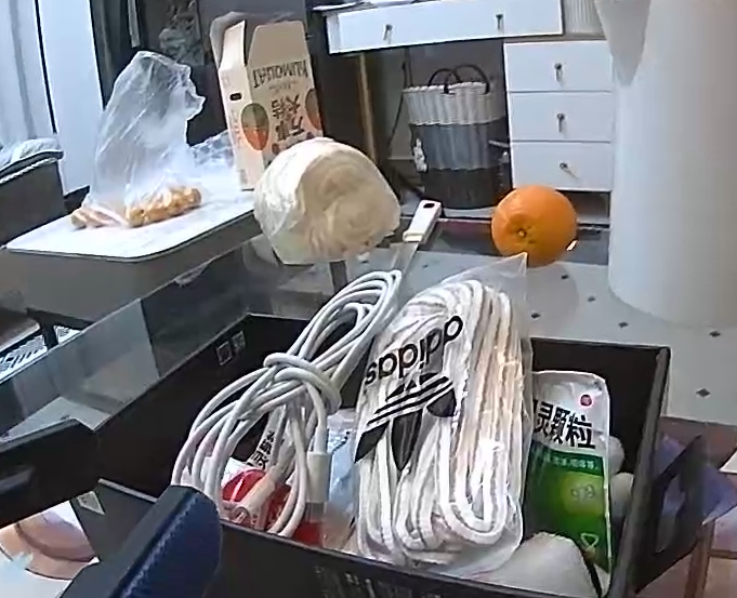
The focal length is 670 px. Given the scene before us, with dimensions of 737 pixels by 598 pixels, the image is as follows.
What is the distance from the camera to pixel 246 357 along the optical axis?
286 millimetres

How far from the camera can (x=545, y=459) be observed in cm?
19.1

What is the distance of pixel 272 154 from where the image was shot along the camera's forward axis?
51.28 inches

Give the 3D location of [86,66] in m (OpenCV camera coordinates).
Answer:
(-1.460, -1.143, 2.989)

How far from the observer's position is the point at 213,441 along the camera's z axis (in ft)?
0.644

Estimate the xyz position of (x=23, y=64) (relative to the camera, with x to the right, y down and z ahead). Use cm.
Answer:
(-198.0, -127.8, 319.2)

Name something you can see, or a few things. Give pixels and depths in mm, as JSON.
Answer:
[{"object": "white kettle", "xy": [721, 157], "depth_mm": 341}, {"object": "green sachet", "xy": [569, 460], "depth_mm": 183}]

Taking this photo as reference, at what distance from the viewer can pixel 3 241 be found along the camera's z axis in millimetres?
1754

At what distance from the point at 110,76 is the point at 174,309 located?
2824 millimetres

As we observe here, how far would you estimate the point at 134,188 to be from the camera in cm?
127.7

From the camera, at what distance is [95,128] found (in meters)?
3.110

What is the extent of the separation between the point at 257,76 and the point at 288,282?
2.715 ft

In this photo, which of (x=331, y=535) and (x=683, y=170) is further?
(x=683, y=170)

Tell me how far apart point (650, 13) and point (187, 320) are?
1.285 feet

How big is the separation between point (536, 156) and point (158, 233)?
1.297 metres

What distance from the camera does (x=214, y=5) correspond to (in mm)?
2367

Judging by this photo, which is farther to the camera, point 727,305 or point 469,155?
point 469,155

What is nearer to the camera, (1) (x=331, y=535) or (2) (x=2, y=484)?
(2) (x=2, y=484)
